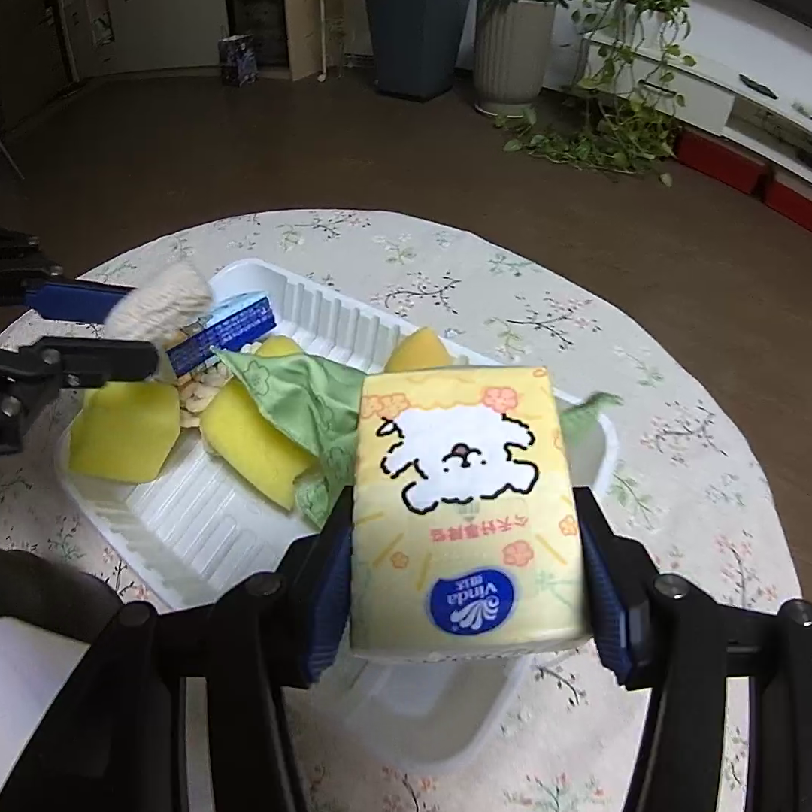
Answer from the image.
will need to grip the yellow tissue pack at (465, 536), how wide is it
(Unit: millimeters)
Looks like 50 millimeters.
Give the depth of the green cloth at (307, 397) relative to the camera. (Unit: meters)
0.181 meters from the camera.
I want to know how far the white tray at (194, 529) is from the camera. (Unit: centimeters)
About 20.8 centimeters.
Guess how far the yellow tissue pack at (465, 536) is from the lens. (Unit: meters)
0.096 meters.
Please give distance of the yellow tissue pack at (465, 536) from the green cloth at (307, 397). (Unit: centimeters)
Around 11.0 centimeters.
